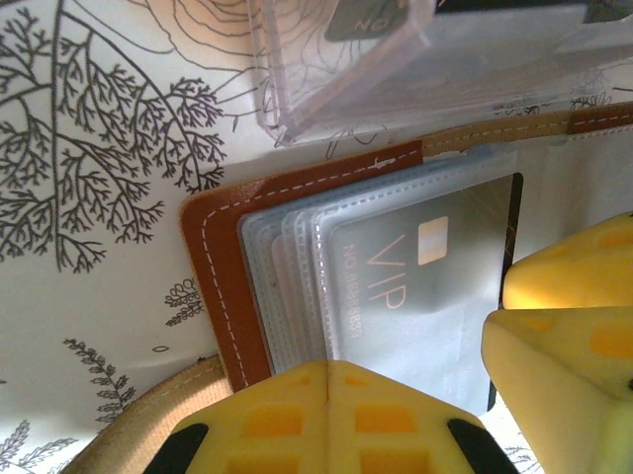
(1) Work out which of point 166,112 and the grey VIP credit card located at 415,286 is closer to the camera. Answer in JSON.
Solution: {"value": "point 166,112"}
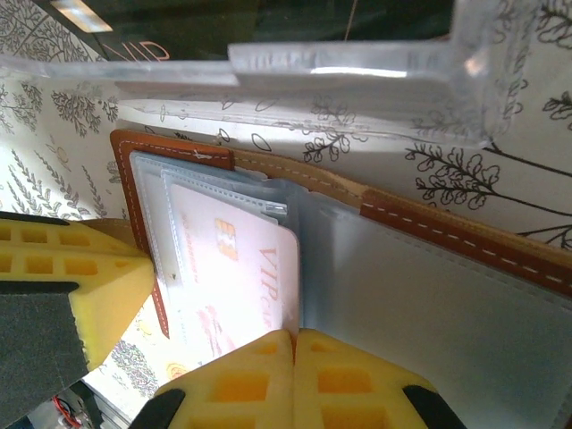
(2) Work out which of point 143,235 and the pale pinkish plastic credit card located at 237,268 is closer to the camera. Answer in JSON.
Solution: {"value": "pale pinkish plastic credit card located at 237,268"}
